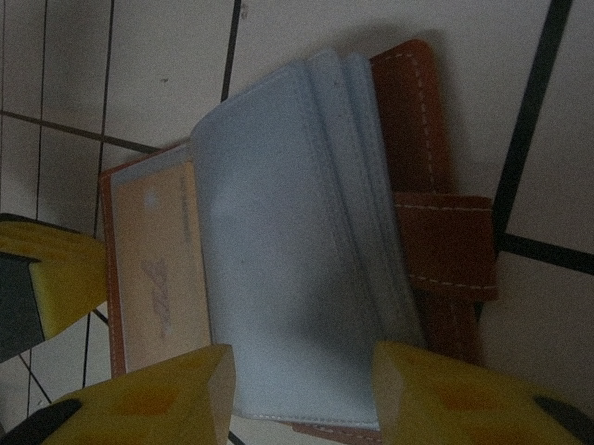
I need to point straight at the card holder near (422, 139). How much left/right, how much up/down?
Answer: Right: 1 in; up: 2 in.
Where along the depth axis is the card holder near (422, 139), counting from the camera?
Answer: Approx. 3 in.
